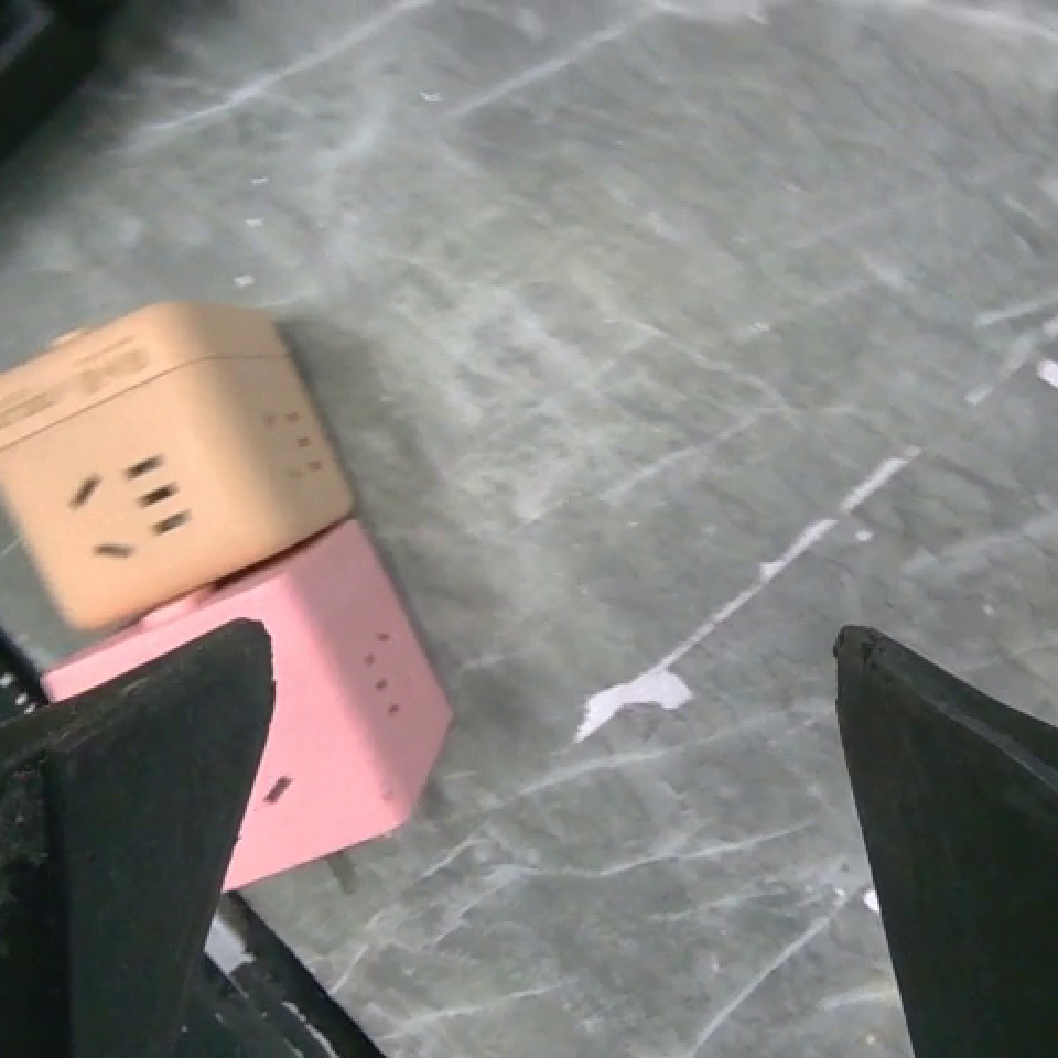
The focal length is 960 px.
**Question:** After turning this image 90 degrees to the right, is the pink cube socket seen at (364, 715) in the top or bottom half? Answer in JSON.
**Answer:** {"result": "top"}

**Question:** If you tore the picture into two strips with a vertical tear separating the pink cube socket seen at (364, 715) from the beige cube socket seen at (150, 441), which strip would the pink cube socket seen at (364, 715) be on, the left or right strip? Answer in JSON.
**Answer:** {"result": "right"}

